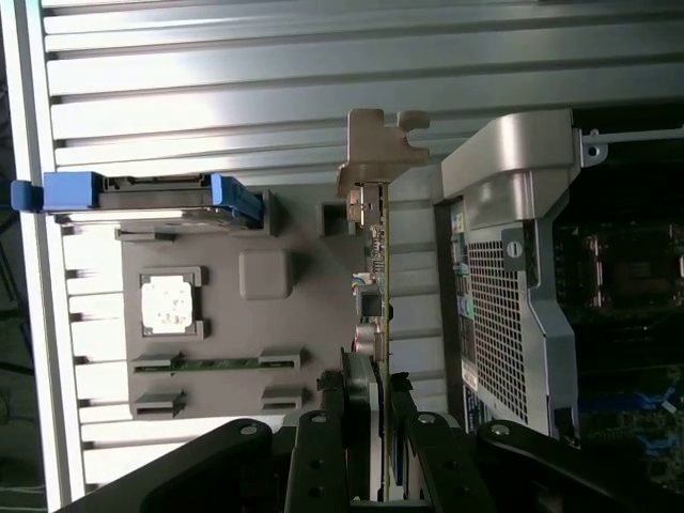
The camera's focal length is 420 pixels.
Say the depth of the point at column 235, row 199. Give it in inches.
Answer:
9.5 inches
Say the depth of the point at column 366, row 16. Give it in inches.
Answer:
15.2 inches
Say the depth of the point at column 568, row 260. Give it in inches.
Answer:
14.5 inches
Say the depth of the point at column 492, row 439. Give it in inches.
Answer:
3.9 inches
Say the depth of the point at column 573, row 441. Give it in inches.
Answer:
8.7 inches
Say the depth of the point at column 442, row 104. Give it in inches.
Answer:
15.2 inches
